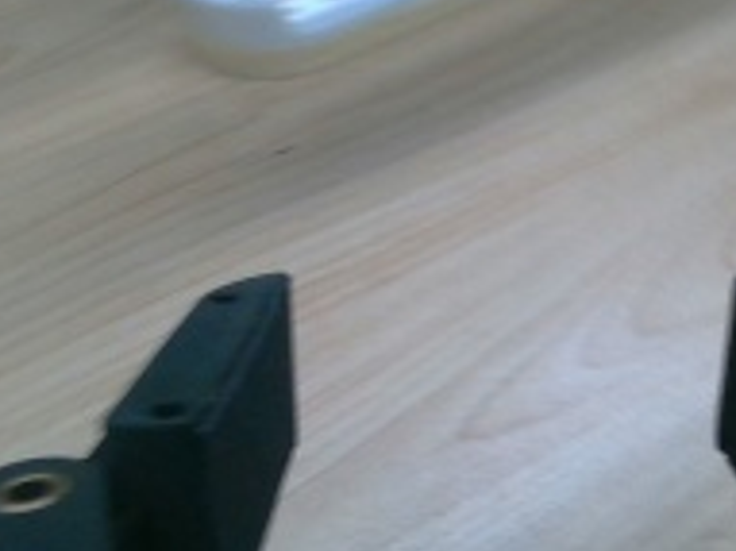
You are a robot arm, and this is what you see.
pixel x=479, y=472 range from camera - 16 cm.
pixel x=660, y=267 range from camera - 19 cm.
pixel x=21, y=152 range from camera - 25 cm.
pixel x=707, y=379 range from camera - 17 cm.
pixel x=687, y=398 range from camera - 17 cm.
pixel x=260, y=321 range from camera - 9 cm.
